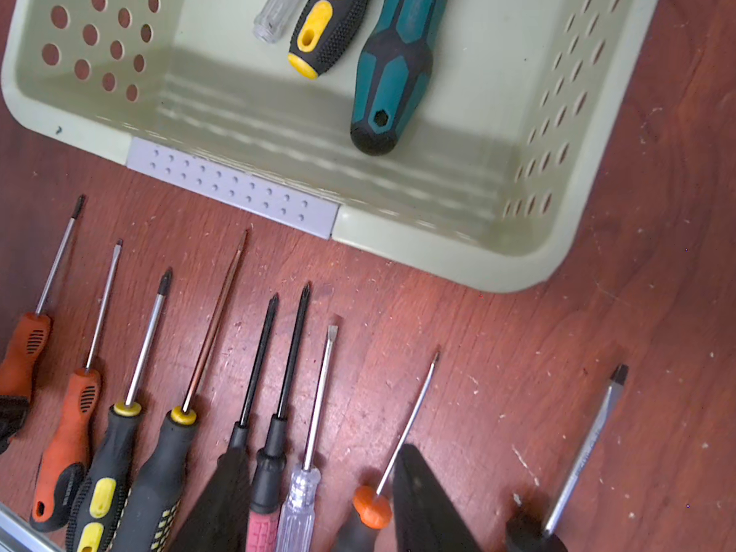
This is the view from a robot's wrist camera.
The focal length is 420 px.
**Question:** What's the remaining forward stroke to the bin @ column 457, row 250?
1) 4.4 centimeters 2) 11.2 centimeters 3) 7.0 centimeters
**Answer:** 1) 4.4 centimeters

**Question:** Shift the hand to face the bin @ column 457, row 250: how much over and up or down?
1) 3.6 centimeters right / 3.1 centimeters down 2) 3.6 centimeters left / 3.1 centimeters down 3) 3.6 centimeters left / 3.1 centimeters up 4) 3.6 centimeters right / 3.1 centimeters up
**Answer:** 4) 3.6 centimeters right / 3.1 centimeters up

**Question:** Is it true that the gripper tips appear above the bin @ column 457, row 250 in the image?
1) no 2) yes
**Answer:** 1) no

